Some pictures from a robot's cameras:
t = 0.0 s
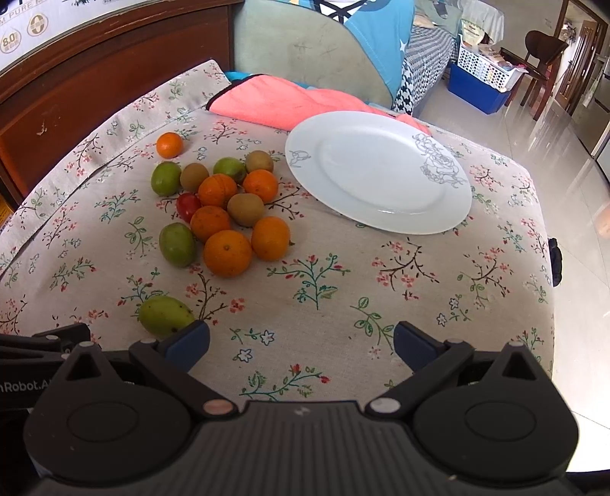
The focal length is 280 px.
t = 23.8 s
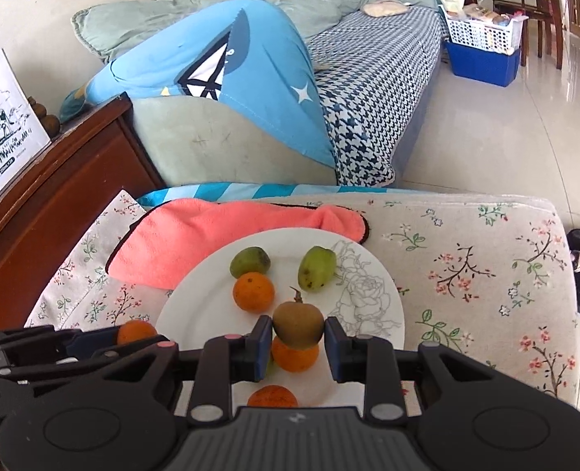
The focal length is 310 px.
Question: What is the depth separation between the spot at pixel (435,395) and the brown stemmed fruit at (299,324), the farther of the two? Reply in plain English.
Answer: From the viewpoint, the brown stemmed fruit at (299,324) is farther than the spot at pixel (435,395) by approximately 70 mm.

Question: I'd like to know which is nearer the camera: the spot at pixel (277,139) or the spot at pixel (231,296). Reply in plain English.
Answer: Depth-wise, of the spot at pixel (277,139) and the spot at pixel (231,296), the nearer is the spot at pixel (231,296).

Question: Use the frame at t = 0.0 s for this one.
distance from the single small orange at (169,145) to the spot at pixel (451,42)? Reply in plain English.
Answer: The segment joining the single small orange at (169,145) and the spot at pixel (451,42) has a length of 1782 mm.

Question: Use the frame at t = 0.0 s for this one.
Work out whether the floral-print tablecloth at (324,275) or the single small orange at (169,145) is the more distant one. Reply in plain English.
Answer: Of the floral-print tablecloth at (324,275) and the single small orange at (169,145), the more distant from the viewpoint is the single small orange.

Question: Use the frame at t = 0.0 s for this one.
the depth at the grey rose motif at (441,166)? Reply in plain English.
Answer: The grey rose motif at (441,166) appears at a camera distance of 292 mm.

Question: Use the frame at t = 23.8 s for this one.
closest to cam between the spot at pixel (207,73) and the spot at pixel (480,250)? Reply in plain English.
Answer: Comparing how far the spot at pixel (207,73) and the spot at pixel (480,250) are from the camera, the nearer is the spot at pixel (480,250).

